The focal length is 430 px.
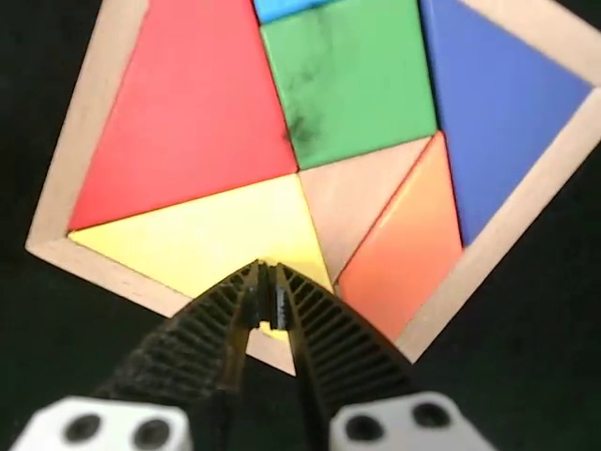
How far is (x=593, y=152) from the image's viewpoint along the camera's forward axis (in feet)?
0.38

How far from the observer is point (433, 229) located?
124 mm

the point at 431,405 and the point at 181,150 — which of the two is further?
the point at 181,150

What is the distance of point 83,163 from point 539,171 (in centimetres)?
12.6

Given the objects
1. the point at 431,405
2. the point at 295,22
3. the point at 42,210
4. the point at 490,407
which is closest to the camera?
the point at 431,405

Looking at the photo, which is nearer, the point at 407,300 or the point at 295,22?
the point at 295,22

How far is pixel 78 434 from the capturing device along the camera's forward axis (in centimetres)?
7.4

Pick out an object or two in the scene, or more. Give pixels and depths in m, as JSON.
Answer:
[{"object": "bare wood-coloured triangle", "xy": [353, 202], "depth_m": 0.122}, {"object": "yellow triangle", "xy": [216, 236], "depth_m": 0.127}, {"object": "green square", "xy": [353, 79], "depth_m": 0.108}, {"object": "blue triangle", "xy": [498, 102], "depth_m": 0.110}, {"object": "orange triangle", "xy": [413, 243], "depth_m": 0.126}, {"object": "square wooden tray", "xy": [88, 142], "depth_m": 0.118}]

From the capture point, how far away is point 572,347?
0.14 metres

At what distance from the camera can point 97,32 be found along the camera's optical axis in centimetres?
10.9

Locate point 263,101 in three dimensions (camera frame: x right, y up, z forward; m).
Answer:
(-0.008, 0.031, 0.112)

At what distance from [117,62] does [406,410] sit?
10.5 cm

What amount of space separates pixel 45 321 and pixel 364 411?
115 mm

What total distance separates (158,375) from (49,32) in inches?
3.55

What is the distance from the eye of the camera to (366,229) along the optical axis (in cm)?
12.5

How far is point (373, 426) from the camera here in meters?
0.08

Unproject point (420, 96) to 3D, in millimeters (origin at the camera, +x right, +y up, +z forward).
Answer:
(32, 31, 109)

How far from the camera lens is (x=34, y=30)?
11.0 cm
